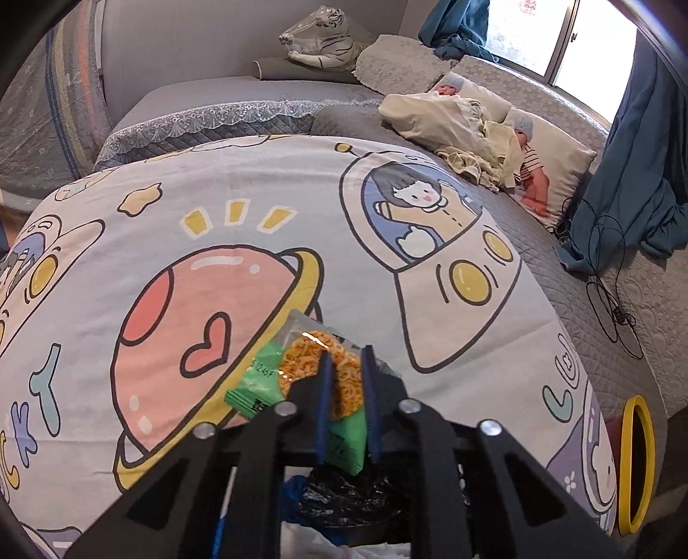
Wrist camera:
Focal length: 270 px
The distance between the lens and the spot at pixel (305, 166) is 278 millimeters.
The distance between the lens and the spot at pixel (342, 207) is 246 millimeters.
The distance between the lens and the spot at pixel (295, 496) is 102 millimeters.
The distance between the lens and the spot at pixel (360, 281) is 198 millimeters.
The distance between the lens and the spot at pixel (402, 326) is 182 millimeters.
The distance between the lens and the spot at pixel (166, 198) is 210 millimeters.
